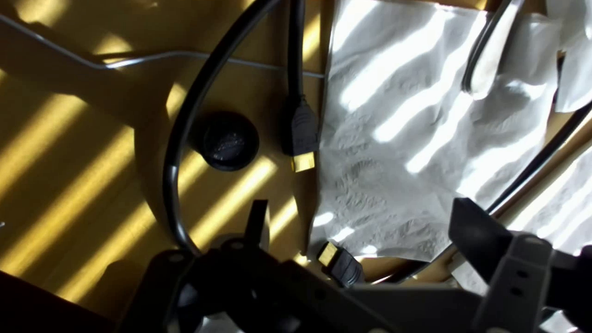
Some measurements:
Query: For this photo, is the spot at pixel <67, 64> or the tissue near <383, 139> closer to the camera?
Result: spot at pixel <67, 64>
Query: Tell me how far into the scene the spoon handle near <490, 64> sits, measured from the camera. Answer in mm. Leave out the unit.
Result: 208
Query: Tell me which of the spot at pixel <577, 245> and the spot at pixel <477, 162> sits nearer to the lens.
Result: spot at pixel <477, 162>
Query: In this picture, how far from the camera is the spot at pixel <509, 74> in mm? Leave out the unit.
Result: 211
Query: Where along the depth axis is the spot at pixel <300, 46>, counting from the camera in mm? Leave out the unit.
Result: 168
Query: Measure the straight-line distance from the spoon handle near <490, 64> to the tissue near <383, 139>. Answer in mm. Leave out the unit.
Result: 82
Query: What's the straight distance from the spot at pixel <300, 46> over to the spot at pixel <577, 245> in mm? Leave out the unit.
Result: 292
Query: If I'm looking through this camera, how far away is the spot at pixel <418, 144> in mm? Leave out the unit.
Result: 210
